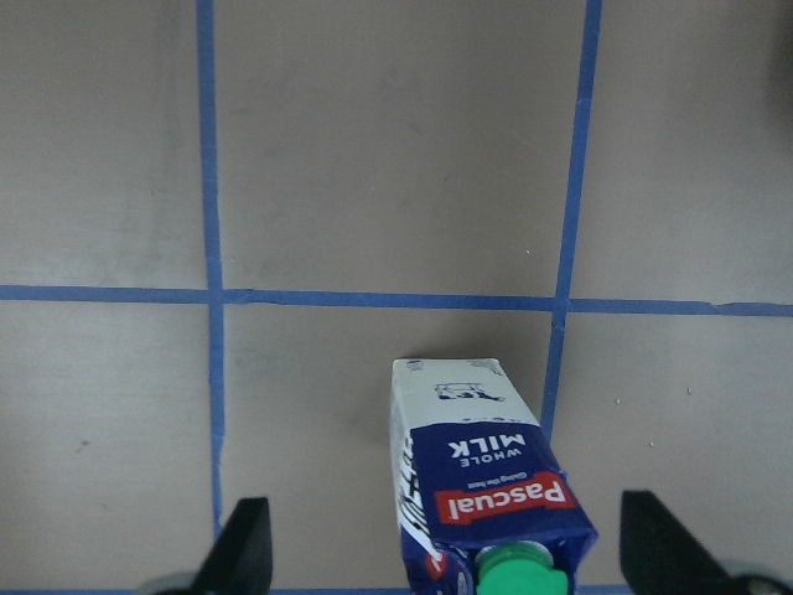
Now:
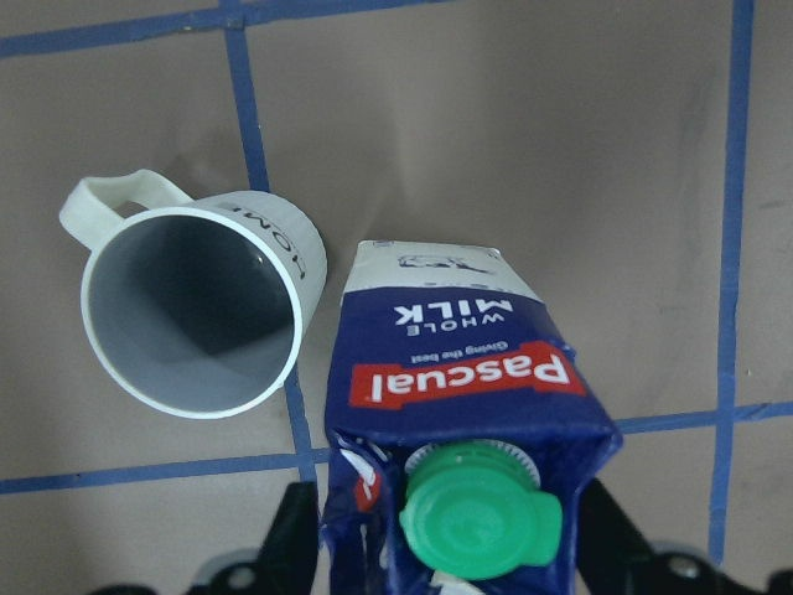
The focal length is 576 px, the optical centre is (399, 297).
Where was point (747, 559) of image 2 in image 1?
[246, 434]
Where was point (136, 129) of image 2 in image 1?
out of view
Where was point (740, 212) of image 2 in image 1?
[214, 114]
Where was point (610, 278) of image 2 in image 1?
[105, 155]
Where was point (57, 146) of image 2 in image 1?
out of view
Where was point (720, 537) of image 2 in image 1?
[220, 410]
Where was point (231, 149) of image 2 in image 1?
out of view
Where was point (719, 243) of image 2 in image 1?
[198, 139]
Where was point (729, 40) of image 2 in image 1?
out of view
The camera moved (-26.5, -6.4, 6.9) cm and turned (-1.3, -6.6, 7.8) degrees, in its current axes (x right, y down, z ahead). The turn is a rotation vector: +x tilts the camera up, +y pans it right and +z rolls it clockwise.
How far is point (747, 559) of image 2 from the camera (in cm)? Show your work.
Match in image 1: (246, 434)
Lens distortion: small
With the camera's turn undone = (246, 434) rotated by (1.3, 6.6, -7.8) degrees = (334, 432)
Disparity in x = 334 − 747 = -413 px
Pixels from centre = 334 − 399 = -65 px
Depth = (focal length × move right − pixels from centre × move ahead) ÷ disparity = (576 × (-26.5) − (-65) × 6.9) ÷ (-413) = (-15264 − (-448.5)) ÷ (-413) = -14815.5 ÷ (-413) = 35.9 cm
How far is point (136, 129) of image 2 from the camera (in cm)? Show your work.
Match in image 1: out of view, so can't triangulate
Depth ≈ 29.0 cm
